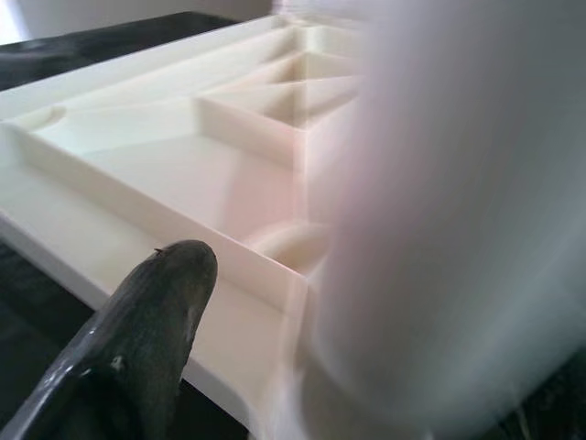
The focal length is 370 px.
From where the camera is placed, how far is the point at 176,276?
0.252ft

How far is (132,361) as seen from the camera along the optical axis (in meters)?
0.059

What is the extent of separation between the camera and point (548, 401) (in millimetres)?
72

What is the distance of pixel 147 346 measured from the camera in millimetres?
63

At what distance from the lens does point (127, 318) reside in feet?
0.204

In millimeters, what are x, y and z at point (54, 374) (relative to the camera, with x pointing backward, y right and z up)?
(-58, -37, -25)

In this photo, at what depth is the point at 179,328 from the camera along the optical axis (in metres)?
0.072

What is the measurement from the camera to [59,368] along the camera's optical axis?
0.190 ft

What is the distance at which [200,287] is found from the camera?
8.6cm

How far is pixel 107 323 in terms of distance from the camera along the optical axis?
6.1 centimetres
